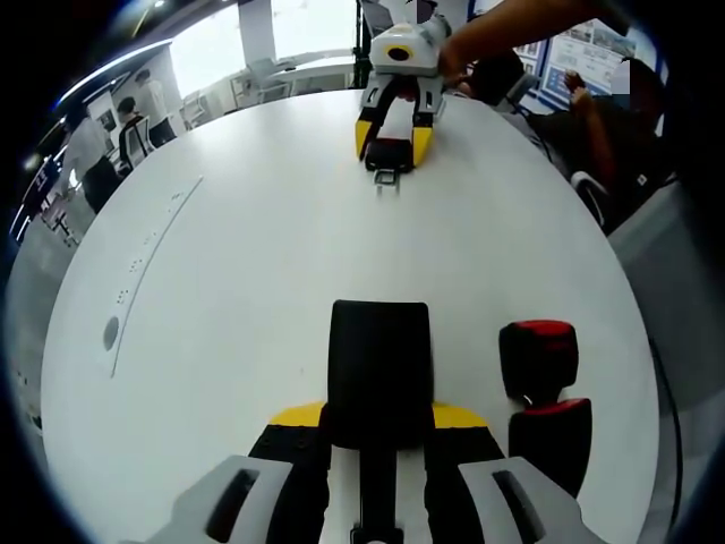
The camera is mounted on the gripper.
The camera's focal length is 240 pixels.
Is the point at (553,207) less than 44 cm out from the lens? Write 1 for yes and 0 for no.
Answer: 1
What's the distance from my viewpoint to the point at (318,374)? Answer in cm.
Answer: 13.2
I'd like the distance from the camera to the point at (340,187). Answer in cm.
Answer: 22.0
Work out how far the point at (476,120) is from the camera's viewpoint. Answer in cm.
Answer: 34.9
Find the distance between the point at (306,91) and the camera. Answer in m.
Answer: 1.479
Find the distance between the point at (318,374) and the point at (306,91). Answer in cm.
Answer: 229.2
